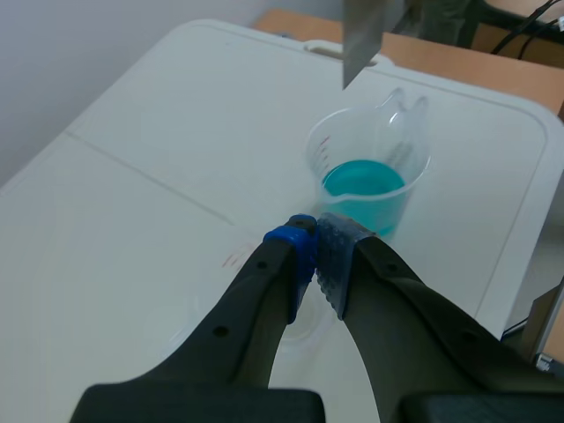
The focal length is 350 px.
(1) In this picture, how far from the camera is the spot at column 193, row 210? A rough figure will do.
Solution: ~15 inches.
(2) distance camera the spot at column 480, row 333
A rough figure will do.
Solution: ~3 inches.
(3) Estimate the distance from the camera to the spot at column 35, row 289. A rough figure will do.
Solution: ~14 inches.
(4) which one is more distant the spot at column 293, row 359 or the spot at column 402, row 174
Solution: The spot at column 402, row 174.
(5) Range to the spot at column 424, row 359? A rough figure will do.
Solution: ~3 inches.
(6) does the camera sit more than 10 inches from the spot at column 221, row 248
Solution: Yep.
